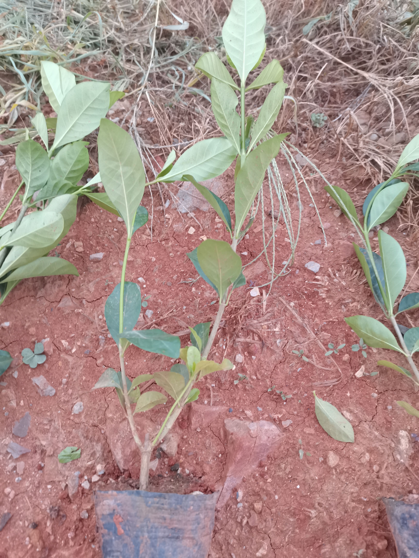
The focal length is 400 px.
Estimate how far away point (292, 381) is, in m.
0.448
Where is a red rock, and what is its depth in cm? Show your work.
Position in the image: (246, 451)
Opposite edges: (217, 505), (263, 420)
Size in pixels = √((263 - 217)² + (505 - 420)²) = 97 px
Actual size ≈ 10.0 cm
Depth = focal length · actual size / size in pixels = 400 · 10.0 / 97 = 41.2 cm
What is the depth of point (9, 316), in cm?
48.7
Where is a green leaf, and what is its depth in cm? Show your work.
Position in the image: (120, 171)
Opposite edges: (109, 120), (130, 236)
Size in pixels = √((130 - 109)² + (236 - 120)²) = 118 px
Actual size ≈ 10.1 cm
Depth = focal length · actual size / size in pixels = 400 · 10.1 / 118 = 34.2 cm
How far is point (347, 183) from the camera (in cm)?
56.3
